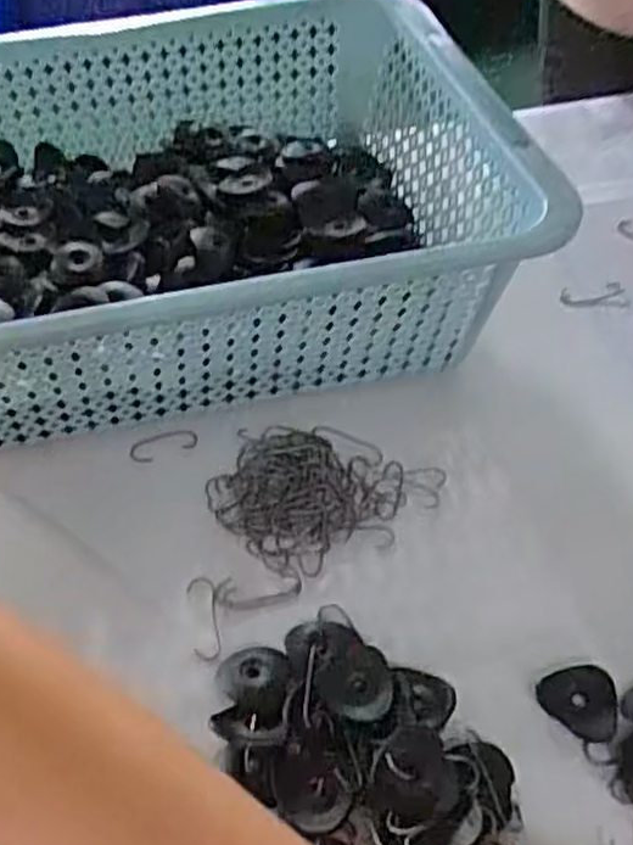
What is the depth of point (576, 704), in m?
0.385
